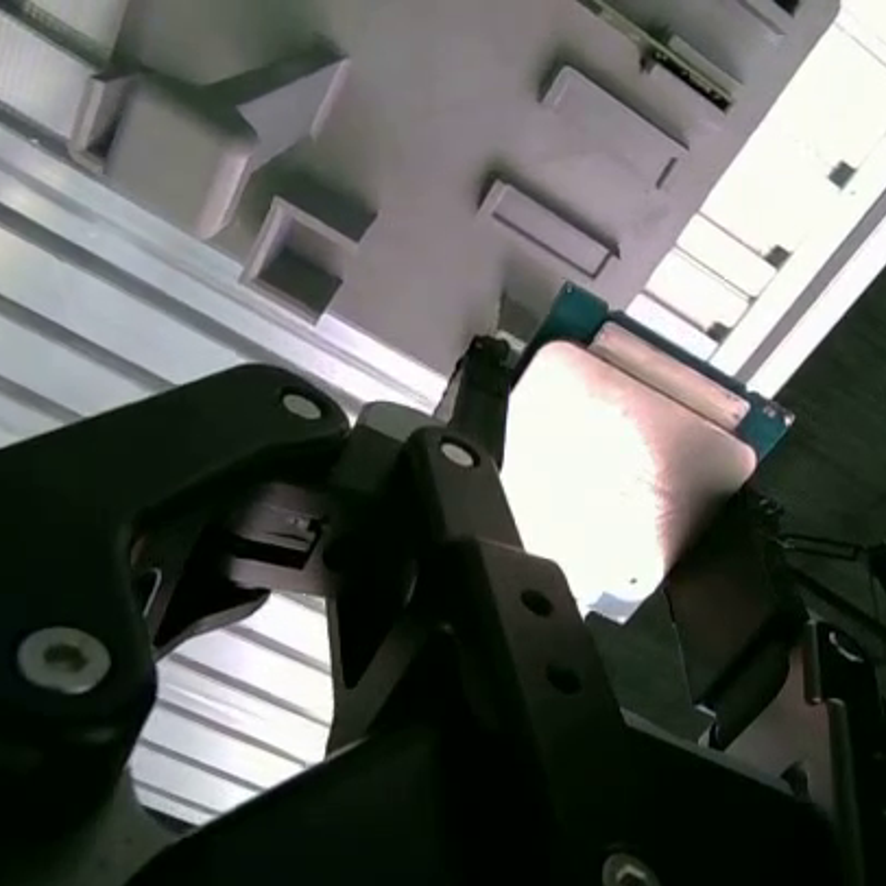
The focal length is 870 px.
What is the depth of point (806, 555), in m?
1.370
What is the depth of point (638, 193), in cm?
34.1
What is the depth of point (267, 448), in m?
0.095
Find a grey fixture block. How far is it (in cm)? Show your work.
Pixel: (620, 132)
Opposite edges: (551, 83), (672, 168)
Size in the image = √((672 − 551)² + (168 − 83)²) = 148 px
Physical size ≈ 5.5 cm
Distance = focal length × physical size ÷ size in the image = 870 × 5.5 ÷ 148 = 32.3 cm
